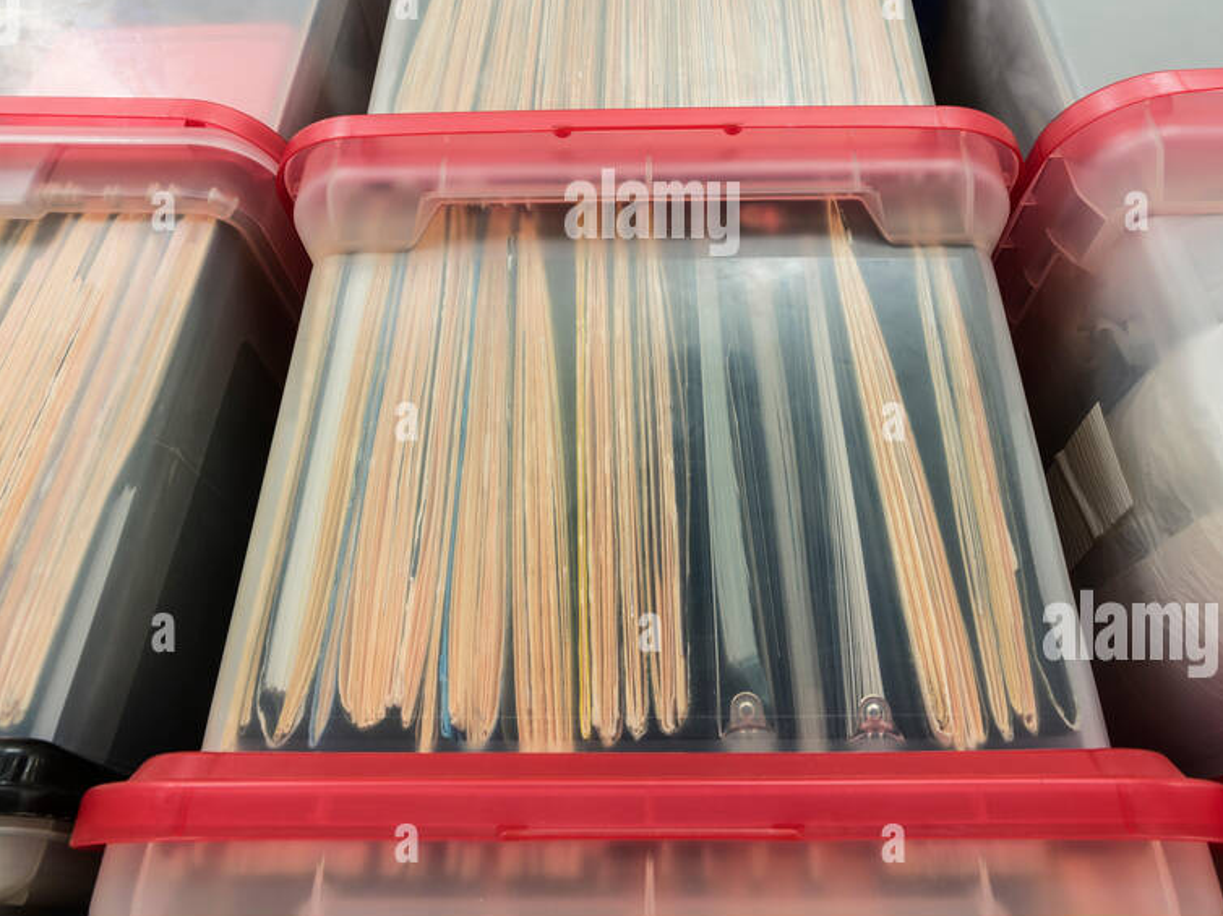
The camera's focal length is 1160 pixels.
> What's the depth to the red plastic lid at pixel (657,800)?
A) 12.1 centimetres
B) 23.9 centimetres
C) 93.1 centimetres
D) 47.1 centimetres
D)
> Who's farther from the camera here, point (847,216) or point (289,529)?
A) point (289,529)
B) point (847,216)
B)
> I want to know how far the clear plastic container at pixel (659,573) is from the camera.
A) 149.3 centimetres
B) 246.3 centimetres
C) 90.5 centimetres
D) 54.9 centimetres
D)
> For this image, determine the depth of point (821,545).
A) 92.7 centimetres
B) 20.4 centimetres
C) 33.8 centimetres
D) 56.0 centimetres
D)
